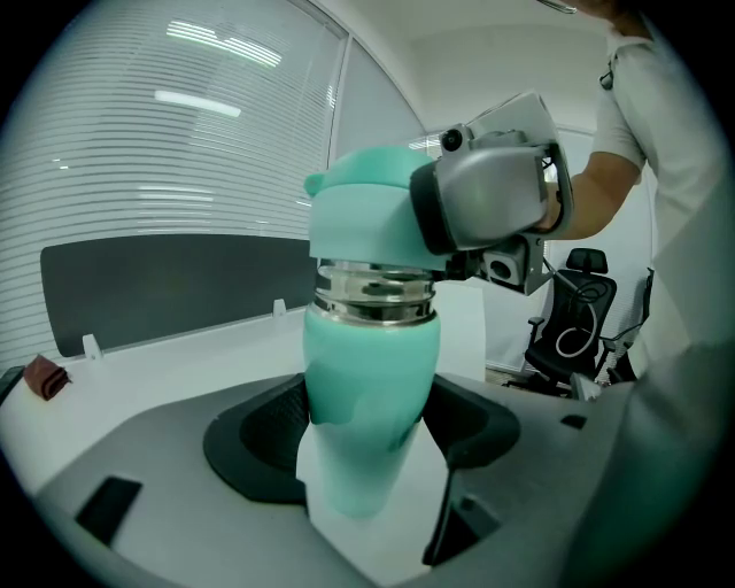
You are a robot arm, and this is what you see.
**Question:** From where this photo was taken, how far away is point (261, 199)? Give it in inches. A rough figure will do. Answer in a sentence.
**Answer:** From the lens, point (261, 199) is about 18 inches away.

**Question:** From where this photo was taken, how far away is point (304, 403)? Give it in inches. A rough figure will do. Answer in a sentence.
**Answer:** From the lens, point (304, 403) is about 3 inches away.

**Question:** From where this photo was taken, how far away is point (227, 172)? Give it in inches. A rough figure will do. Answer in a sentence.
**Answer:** From the lens, point (227, 172) is about 14 inches away.

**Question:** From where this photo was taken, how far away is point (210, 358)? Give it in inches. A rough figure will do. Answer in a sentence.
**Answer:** From the lens, point (210, 358) is about 11 inches away.

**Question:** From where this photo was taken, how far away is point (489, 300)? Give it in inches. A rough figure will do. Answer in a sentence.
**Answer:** From the lens, point (489, 300) is about 49 inches away.

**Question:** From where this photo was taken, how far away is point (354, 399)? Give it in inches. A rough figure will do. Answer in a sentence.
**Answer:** From the lens, point (354, 399) is about 2 inches away.

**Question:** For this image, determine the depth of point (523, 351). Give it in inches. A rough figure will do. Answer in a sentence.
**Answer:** Point (523, 351) is at a depth of 46 inches.

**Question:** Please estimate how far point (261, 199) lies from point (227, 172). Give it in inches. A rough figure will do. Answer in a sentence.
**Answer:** The 3D distance between point (261, 199) and point (227, 172) comes to 5 inches.

